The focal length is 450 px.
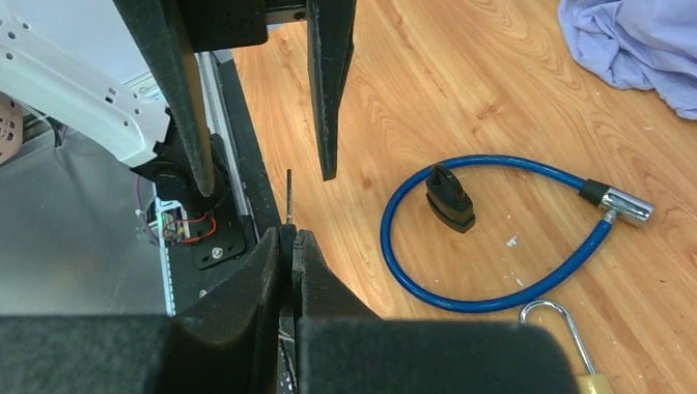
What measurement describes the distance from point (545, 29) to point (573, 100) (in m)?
0.118

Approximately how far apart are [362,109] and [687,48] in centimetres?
34.5

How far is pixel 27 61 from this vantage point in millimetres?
348

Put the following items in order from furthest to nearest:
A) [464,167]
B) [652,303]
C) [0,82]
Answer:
[464,167], [652,303], [0,82]

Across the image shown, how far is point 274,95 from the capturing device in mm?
653

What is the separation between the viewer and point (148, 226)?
0.593 meters

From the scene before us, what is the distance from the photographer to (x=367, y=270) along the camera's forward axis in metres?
0.496

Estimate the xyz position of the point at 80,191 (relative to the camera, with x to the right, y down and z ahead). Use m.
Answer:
(-0.418, -0.008, 0.659)

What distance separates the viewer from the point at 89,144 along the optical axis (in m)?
0.703

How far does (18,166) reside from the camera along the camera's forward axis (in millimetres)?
724

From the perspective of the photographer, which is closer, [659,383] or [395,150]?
[659,383]

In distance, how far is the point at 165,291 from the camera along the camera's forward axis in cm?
54.0

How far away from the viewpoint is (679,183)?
46.2cm

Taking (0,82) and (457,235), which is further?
(457,235)

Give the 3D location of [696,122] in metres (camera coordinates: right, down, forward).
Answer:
(0.356, -0.077, 0.485)

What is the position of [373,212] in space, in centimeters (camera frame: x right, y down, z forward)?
(2.8, 1.7, 52.7)

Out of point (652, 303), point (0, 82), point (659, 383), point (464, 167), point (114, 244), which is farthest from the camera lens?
point (114, 244)

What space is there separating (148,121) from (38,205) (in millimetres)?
377

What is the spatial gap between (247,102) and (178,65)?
0.514m

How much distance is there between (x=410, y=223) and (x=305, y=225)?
12.5cm

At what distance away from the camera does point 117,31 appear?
676mm

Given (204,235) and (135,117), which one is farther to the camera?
(204,235)

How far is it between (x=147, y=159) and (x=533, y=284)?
40.4 cm
